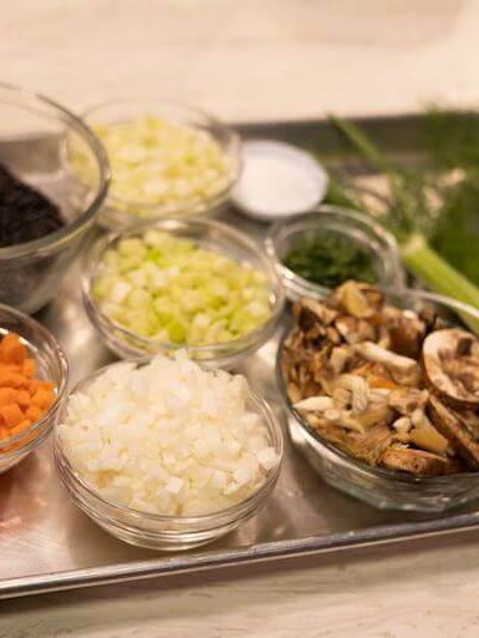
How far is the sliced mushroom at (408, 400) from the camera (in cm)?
85.1
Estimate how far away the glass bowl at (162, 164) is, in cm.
102.6
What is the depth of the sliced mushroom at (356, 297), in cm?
90.0
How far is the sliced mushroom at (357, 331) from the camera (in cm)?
89.2
